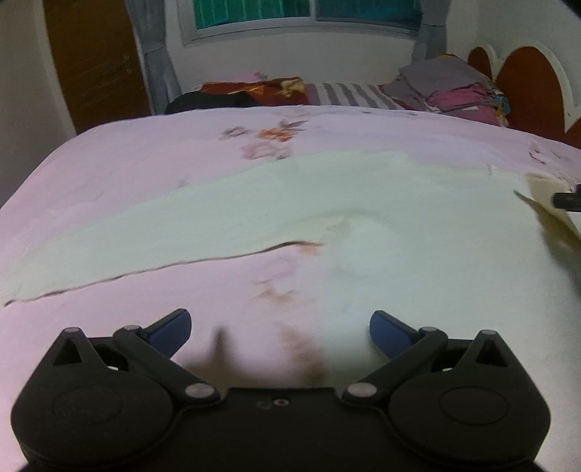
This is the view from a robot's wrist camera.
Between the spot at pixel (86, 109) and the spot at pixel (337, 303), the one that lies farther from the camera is the spot at pixel (86, 109).
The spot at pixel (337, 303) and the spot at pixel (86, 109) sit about 2.467m from each other.
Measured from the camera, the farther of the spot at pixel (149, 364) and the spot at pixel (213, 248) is the spot at pixel (213, 248).
